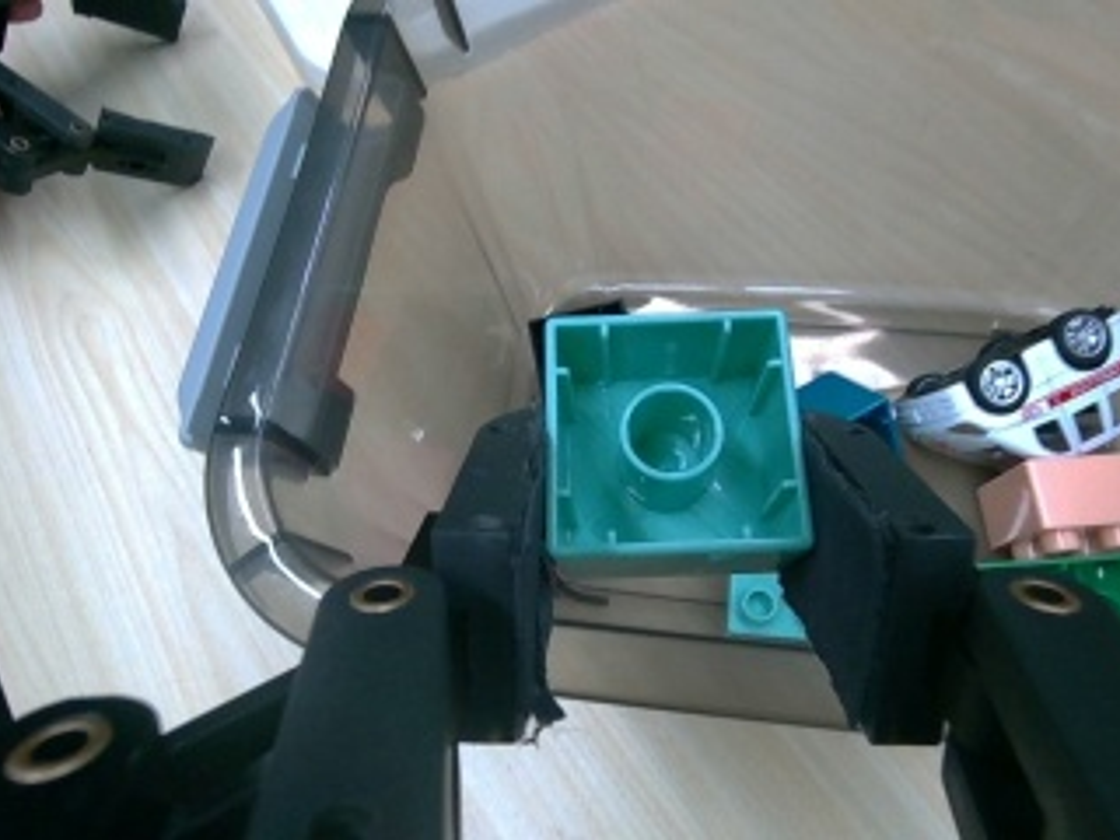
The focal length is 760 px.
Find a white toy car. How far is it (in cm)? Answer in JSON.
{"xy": [1041, 397], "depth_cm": 20.6}
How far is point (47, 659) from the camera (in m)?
0.24
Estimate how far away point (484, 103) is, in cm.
20.0
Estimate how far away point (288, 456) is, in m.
0.13
